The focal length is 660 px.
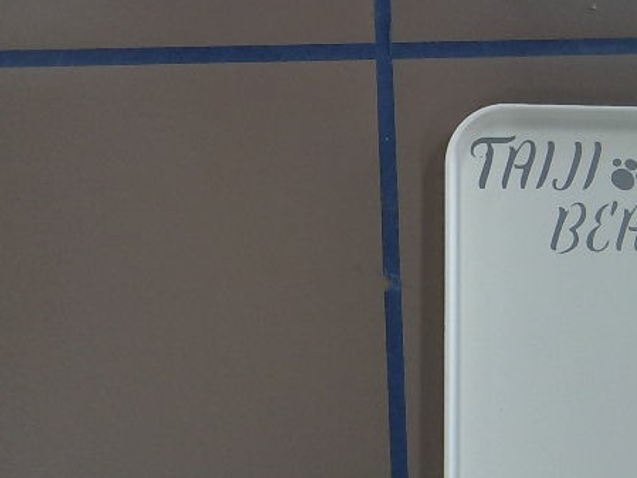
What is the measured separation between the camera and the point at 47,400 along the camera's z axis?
0.38 m

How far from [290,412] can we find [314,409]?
0.01 metres

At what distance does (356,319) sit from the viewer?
15.27 inches

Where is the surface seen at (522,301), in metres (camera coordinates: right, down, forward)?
(0.120, 0.036, 0.388)

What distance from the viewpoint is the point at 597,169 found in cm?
38.9

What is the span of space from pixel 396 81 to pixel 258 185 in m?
0.10

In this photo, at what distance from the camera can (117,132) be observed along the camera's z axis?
1.251 feet

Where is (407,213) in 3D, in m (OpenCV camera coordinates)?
(0.053, -0.015, 0.387)

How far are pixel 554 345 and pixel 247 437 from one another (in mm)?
186

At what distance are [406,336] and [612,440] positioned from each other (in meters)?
0.14

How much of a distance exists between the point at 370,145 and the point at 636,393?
8.41 inches

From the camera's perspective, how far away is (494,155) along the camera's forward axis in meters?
0.39

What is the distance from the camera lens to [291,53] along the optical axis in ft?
1.26

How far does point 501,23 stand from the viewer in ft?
1.27

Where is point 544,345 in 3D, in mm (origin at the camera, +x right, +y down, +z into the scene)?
(132, 62, 389)

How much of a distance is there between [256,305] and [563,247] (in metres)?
0.18

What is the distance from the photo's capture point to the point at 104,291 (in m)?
0.38

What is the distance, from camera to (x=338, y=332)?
388mm
